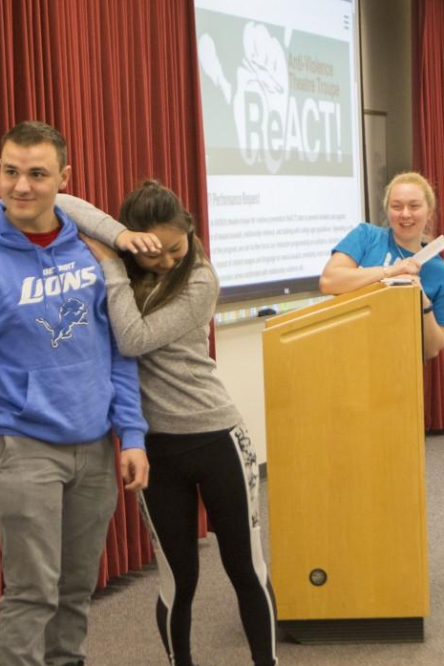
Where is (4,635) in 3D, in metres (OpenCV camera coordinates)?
(-0.46, 0.64, 2.49)

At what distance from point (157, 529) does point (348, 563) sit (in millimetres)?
820

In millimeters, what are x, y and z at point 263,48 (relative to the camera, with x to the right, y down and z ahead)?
(202, -1401, 5901)

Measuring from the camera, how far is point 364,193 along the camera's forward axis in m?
7.12

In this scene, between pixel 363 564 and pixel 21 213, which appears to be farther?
pixel 363 564

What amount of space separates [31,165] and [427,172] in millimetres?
5294

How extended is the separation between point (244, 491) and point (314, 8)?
4250 millimetres

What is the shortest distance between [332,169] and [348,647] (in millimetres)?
3711

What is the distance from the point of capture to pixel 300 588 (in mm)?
3438

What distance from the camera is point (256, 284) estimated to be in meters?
5.90

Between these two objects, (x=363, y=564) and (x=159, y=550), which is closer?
(x=159, y=550)

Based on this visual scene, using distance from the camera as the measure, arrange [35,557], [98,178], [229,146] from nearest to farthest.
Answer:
[35,557]
[98,178]
[229,146]

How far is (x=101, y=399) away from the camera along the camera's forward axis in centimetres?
261

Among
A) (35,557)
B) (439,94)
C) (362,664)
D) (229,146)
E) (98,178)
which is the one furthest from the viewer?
(439,94)

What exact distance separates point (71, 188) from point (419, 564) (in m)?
1.75

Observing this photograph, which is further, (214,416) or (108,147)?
(108,147)

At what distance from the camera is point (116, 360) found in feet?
8.78

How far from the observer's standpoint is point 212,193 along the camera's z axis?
5500 millimetres

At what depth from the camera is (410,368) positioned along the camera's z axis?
11.1 ft

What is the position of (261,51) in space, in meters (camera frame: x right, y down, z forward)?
(0.19, -1.38, 5.88)

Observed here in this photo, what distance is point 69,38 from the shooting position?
411 centimetres

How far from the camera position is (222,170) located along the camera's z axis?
18.3 ft

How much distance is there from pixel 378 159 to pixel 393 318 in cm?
438
